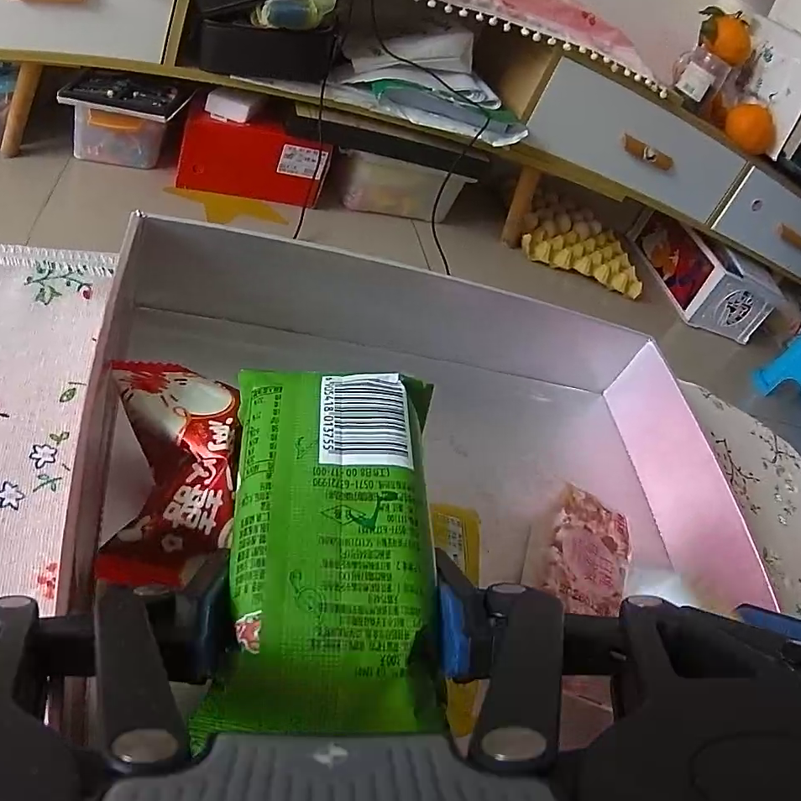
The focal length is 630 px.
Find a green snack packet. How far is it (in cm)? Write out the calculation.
Position in the image: (335, 517)
Edges: (228, 554), (433, 549)
Size in pixels = sqrt((433 - 228)^2 + (554 - 549)^2) = 205 px
Physical size: about 4.2 cm
Depth = focal length * physical size / size in pixels = 630 * 4.2 / 205 = 12.9 cm
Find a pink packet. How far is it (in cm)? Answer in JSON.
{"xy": [583, 553], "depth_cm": 19.5}
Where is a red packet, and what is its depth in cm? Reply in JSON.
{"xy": [172, 467], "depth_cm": 16.6}
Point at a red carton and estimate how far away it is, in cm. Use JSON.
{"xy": [248, 149], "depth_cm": 85.6}
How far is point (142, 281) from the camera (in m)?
0.224
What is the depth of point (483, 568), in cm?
21.7
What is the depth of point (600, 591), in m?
0.187
